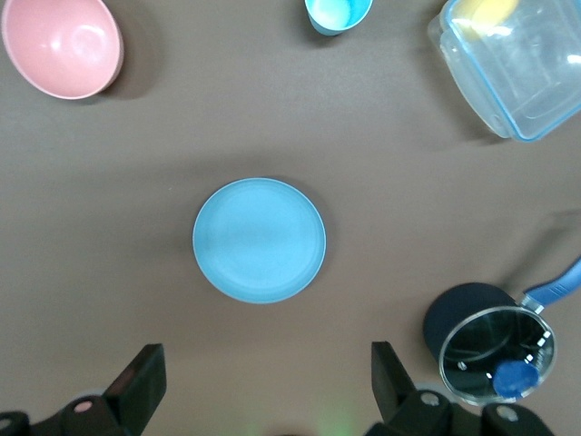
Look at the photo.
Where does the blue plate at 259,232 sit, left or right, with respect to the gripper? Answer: left
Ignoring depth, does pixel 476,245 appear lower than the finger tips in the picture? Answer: no
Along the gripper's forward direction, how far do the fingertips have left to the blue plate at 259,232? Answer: about 383 mm
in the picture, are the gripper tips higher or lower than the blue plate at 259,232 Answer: lower
